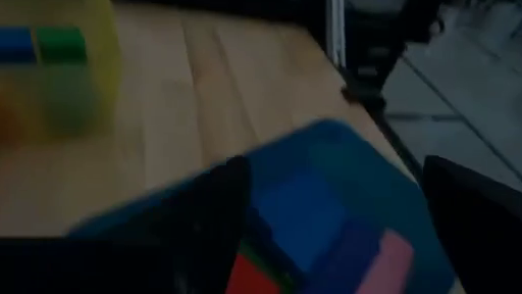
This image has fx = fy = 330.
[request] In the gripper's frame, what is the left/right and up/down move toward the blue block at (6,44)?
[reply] left 202 mm, up 27 mm
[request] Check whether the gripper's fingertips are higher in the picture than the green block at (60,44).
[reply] no
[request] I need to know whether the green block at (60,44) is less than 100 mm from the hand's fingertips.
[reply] no
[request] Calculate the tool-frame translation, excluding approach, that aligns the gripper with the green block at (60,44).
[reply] left 180 mm, up 25 mm
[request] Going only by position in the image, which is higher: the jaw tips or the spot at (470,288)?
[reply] the jaw tips
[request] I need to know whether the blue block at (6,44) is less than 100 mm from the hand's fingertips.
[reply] no
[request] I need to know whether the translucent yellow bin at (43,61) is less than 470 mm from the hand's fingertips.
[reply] yes
